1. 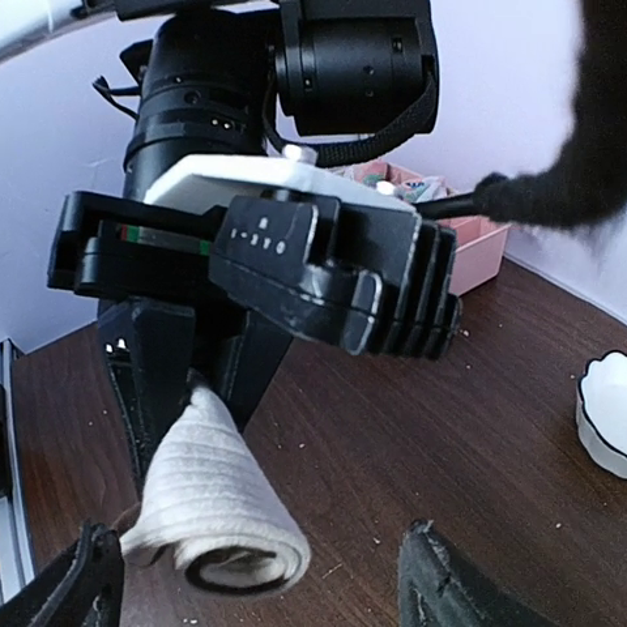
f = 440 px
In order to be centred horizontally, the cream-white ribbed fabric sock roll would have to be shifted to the right.
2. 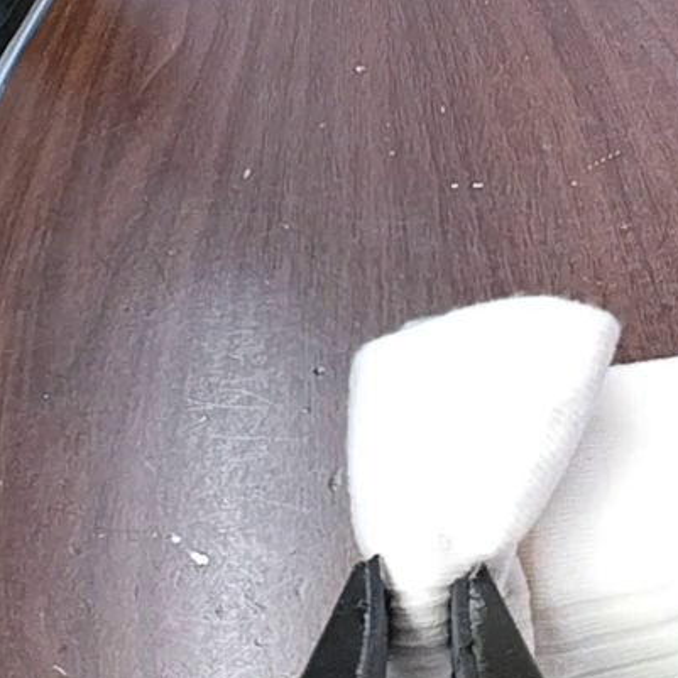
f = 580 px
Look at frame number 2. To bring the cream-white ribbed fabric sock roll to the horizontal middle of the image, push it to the left.
